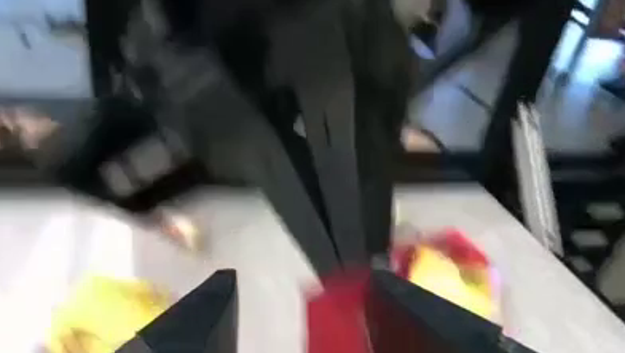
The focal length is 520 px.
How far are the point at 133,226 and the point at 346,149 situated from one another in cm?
36.1

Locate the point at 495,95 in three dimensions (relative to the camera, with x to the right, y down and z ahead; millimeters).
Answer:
(189, -84, 569)

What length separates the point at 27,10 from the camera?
369.8cm

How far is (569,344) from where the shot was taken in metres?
0.407

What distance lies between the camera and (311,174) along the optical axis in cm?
14.1

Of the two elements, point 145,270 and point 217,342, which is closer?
point 217,342

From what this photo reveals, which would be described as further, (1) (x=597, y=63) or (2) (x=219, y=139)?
(1) (x=597, y=63)

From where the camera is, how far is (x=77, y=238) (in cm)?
42.2

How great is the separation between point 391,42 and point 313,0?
0.028 m

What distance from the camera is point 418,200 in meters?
0.567

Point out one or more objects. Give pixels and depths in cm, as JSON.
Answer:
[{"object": "red packet", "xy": [338, 349], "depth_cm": 12.2}]

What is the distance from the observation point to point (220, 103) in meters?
0.146

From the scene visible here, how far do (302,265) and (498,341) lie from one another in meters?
0.370

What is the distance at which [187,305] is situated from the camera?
8.5 centimetres

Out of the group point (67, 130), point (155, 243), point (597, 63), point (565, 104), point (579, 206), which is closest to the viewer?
point (67, 130)

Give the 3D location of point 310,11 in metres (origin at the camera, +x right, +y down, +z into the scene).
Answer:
(-0.001, -0.042, 0.137)

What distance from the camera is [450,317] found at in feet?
0.270

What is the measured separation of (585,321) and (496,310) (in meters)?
0.074
